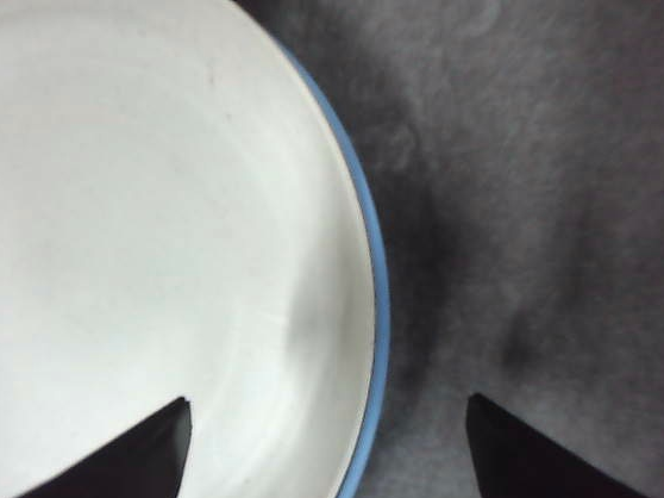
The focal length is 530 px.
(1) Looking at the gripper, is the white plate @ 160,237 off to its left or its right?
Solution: left
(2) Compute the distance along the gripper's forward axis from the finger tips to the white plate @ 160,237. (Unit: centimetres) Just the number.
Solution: 6.3
